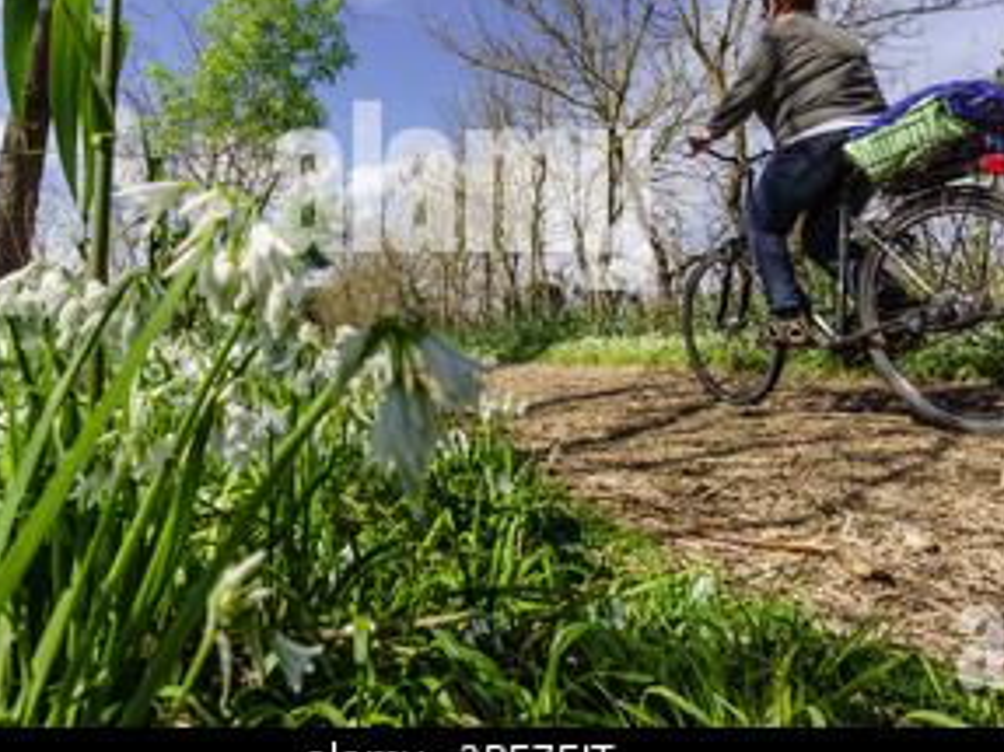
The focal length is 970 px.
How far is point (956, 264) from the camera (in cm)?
319.9
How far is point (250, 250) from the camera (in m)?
1.12
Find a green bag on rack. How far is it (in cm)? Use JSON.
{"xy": [907, 141], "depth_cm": 303.8}
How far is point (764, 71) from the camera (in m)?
3.73
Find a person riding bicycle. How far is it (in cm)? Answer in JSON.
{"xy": [806, 141], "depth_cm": 354.8}
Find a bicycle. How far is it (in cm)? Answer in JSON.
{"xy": [946, 316], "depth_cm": 307.9}
